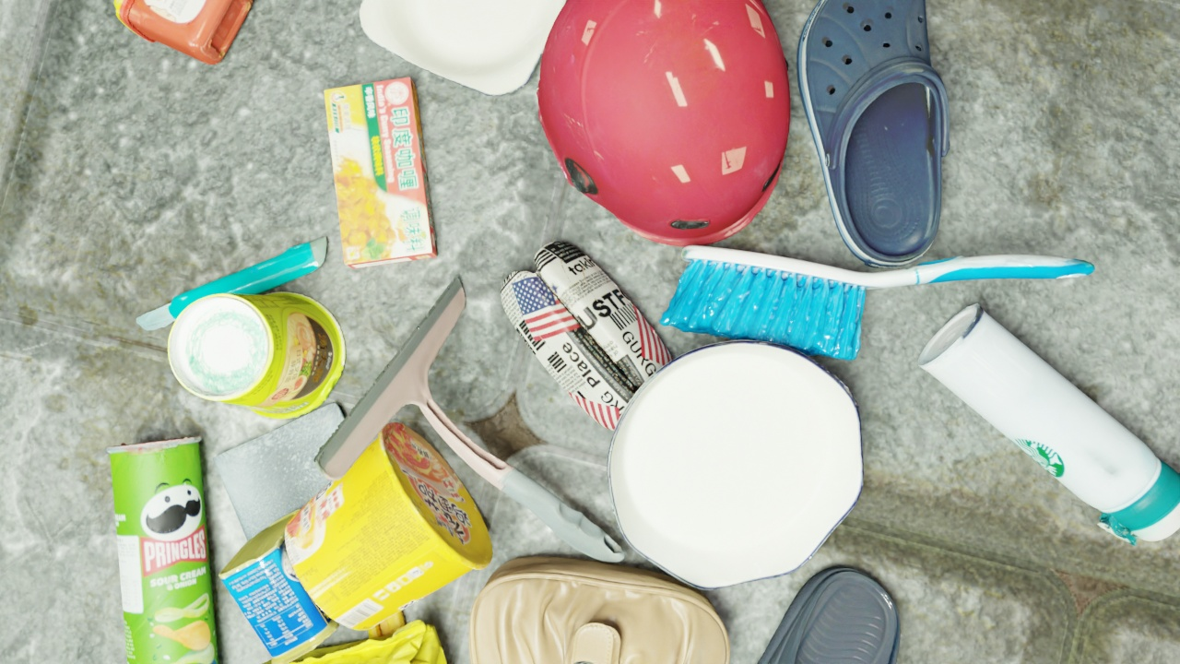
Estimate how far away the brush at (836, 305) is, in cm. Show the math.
Opposite edges: (684, 258), (1093, 267)
True span parallel to the image plane ≈ 32.3 cm
Span in the image = √((1093 − 684)² + (267 − 258)²) = 409 px
Focal length ≈ 850 px
Distance = focal length × true span ÷ span in the image = 850 × 32.3 ÷ 409 = 67.1 cm
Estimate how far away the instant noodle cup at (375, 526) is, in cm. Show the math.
Opposite edges: (300, 583), (459, 477)
True span parallel to the image plane ≈ 15.0 cm
Span in the image = √((459 − 300)² + (583 − 477)²) = 191 px
Distance = focal length × true span ÷ span in the image = 850 × 15.0 ÷ 191 = 66.8 cm
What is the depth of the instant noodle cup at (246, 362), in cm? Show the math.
Opposite edges: (167, 355), (345, 355)
True span parallel to the image plane ≈ 14.3 cm
Span in the image = 345 − 167 = 178 px
Distance = focal length × true span ÷ span in the image = 850 × 14.3 ÷ 178 = 68.3 cm
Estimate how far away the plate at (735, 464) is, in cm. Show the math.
Opposite edges: (607, 464), (862, 464)
True span parallel to the image plane ≈ 20.2 cm
Span in the image = 862 − 607 = 255 px
Distance = focal length × true span ÷ span in the image = 850 × 20.2 ÷ 255 = 67.3 cm
